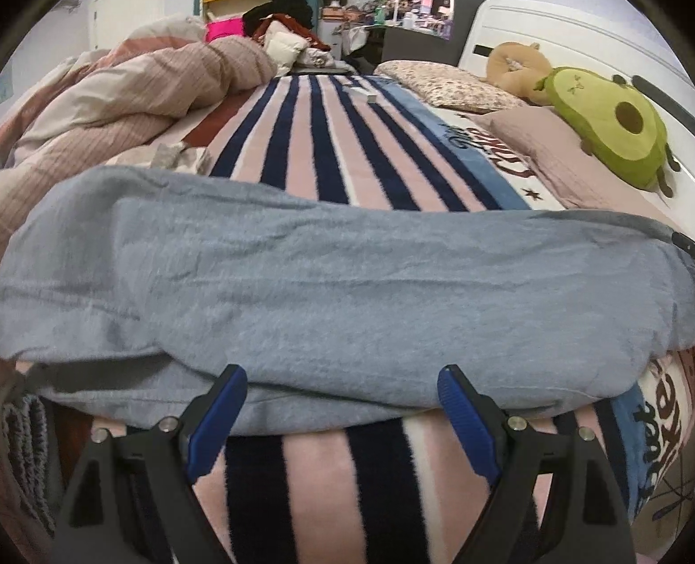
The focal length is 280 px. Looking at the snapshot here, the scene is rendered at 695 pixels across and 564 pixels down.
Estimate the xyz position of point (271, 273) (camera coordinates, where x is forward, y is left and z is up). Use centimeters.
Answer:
(17.4, 4.9, 0.5)

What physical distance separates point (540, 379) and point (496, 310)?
0.060m

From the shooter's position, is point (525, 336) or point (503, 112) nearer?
point (525, 336)

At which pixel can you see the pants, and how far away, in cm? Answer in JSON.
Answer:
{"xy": [327, 296], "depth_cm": 17.2}

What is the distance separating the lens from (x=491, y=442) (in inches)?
2.41

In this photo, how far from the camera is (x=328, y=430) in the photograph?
131 mm

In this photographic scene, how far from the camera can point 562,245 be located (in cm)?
21.8

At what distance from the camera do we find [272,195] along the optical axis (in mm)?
210

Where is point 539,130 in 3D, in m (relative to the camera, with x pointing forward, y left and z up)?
(0.412, -0.413, 0.331)

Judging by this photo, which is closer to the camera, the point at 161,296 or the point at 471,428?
the point at 471,428

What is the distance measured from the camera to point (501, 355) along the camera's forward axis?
14.6 centimetres

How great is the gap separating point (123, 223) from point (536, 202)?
0.501 meters

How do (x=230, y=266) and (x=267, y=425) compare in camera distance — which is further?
(x=230, y=266)

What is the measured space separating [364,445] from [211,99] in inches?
30.22

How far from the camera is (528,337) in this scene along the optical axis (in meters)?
0.156

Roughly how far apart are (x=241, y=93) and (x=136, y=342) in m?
0.796

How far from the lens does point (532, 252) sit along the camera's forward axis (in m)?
0.214

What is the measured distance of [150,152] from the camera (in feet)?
0.786
